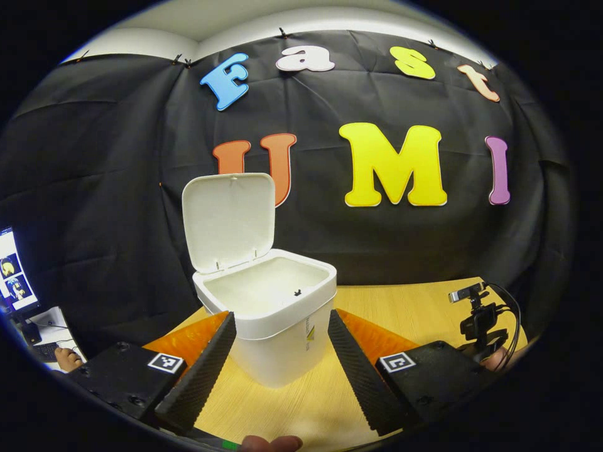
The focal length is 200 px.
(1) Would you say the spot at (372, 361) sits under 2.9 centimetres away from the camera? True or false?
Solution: False.
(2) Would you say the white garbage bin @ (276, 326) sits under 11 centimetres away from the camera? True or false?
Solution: False.
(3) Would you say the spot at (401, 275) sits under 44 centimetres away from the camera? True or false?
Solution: False.
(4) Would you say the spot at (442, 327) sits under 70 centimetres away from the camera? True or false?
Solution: True.
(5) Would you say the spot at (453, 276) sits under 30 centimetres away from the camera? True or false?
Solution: False.
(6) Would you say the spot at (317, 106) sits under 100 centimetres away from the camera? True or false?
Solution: True.
